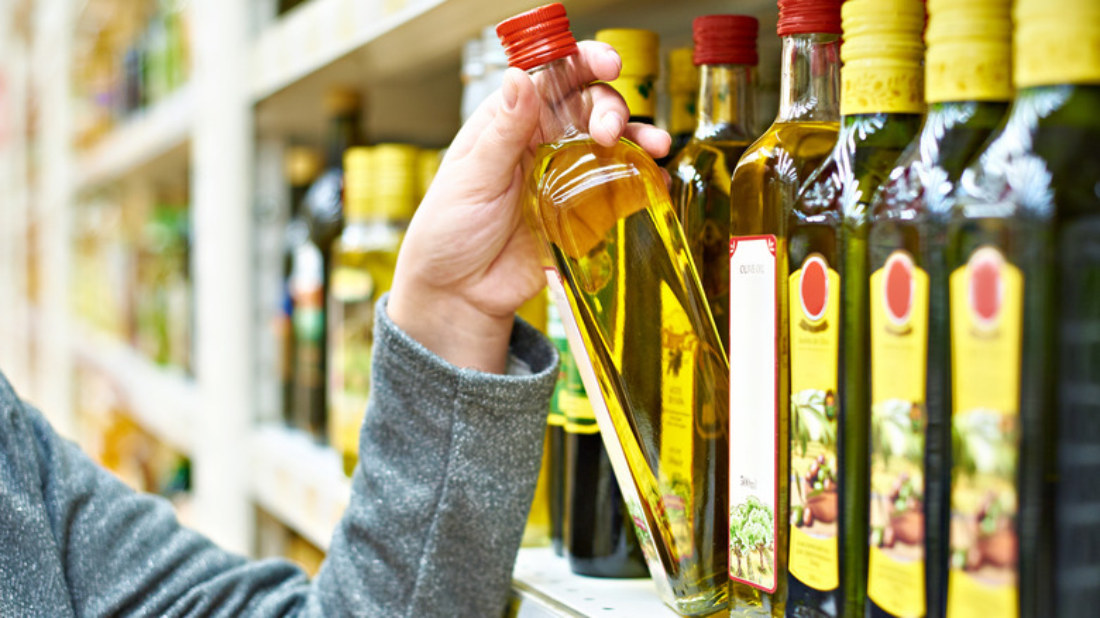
Input: Does the camera see the glass bottle located at (318, 264) at a greater distance than the yellow bottle cap located at (635, 67)?
Output: Yes
Input: Distance from camera to the spot at pixel (436, 498) minus distance to the bottle label located at (752, 412): what is it?
Output: Approx. 146 mm
Input: Would you say the olive oil bottle located at (715, 148) lies more than 1000 mm from where the camera is?
Output: No
Input: Need the farther of the red bottle cap located at (725, 40) and the spot at pixel (23, 528) from the camera.
Output: The spot at pixel (23, 528)
Input: is the camera less than 290 mm away from the spot at pixel (946, 117)
Output: No
Input: Depth reading at the spot at pixel (858, 471)?
Output: Approx. 589 mm
Input: How far do you reckon the glass bottle located at (318, 264) is from the red bottle cap located at (725, 40)?
Output: Approx. 639 mm
